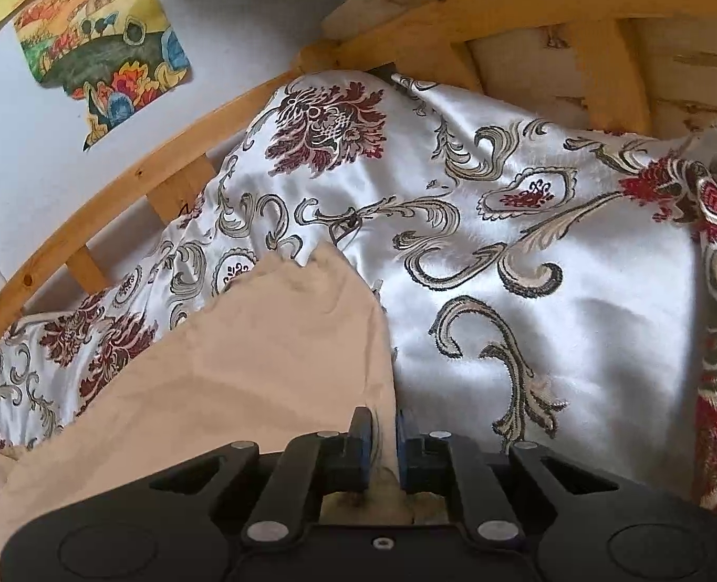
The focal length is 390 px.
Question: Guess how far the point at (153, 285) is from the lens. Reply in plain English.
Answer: The point at (153, 285) has a depth from the camera of 451mm.

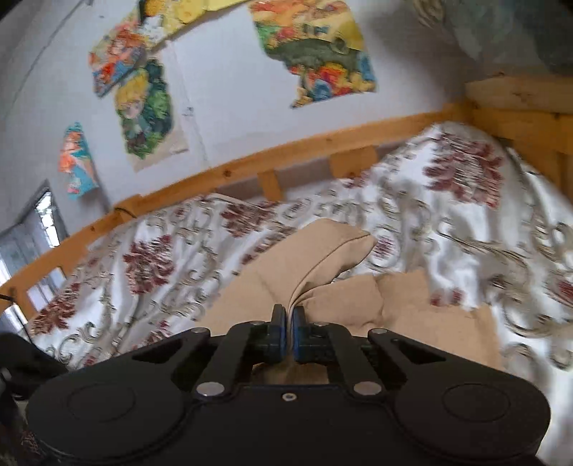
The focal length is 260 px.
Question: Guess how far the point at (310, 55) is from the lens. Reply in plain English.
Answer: The point at (310, 55) has a depth from the camera of 574mm.

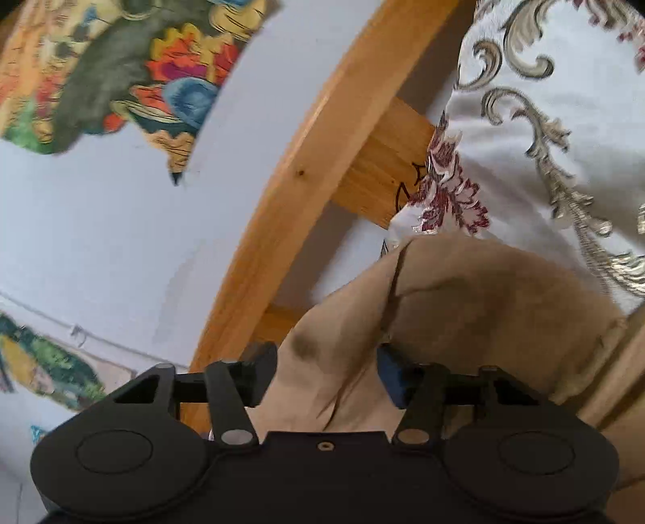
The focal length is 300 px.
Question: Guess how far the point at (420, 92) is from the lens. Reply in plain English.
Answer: The point at (420, 92) has a depth from the camera of 238mm.

